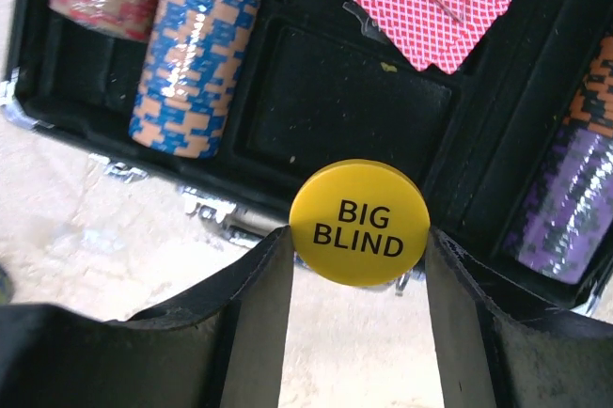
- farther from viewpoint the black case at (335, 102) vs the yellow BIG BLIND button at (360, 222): the black case
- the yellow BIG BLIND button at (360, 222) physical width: 5 centimetres
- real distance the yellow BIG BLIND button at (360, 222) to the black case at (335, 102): 9 centimetres
